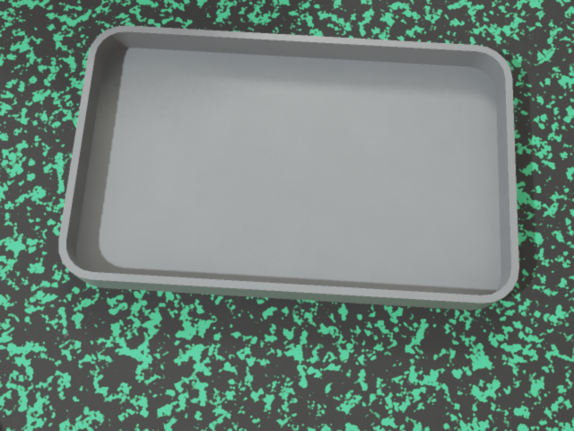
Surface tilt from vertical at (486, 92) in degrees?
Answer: 90
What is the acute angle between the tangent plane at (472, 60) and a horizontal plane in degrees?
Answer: 90
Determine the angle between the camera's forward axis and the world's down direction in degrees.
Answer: 17
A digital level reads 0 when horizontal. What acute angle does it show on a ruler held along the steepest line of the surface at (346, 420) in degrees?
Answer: 0
